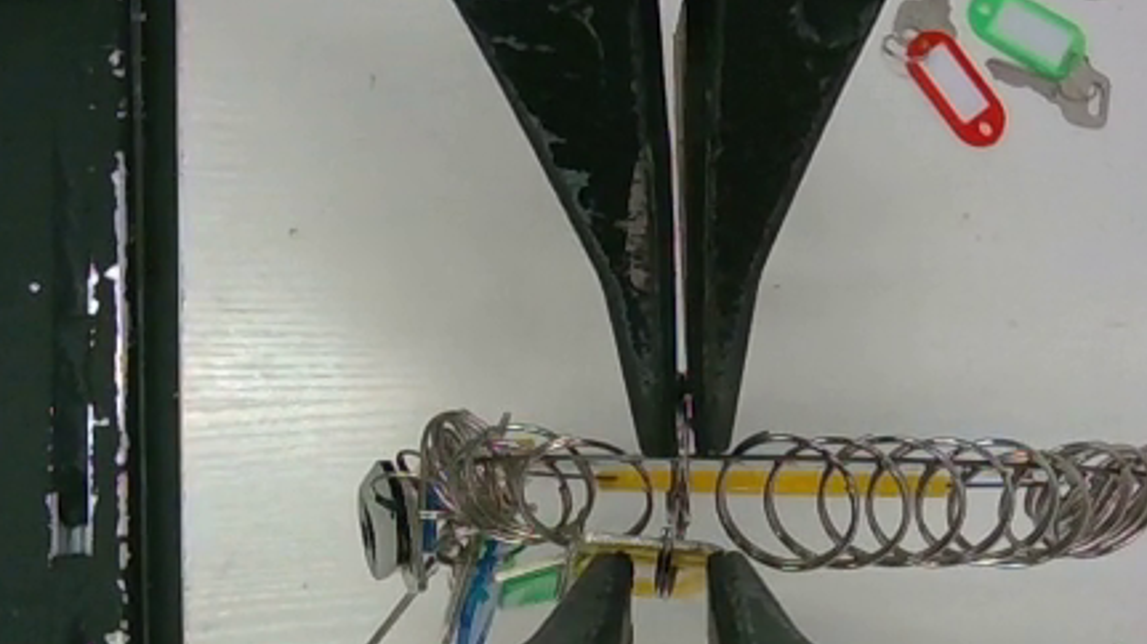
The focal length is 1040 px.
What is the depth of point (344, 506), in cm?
31.2
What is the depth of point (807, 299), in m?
0.359
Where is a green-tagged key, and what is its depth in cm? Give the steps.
Location: (1041, 38)
Endpoints: (973, 2), (1078, 59)
Size in the image = √((1078 - 973)² + (59 - 2)²) = 119 px
Real size ≈ 4.7 cm
Distance = focal length × real size / size in the image = 1040 × 4.7 / 119 = 41.1 cm
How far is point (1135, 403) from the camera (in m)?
0.384
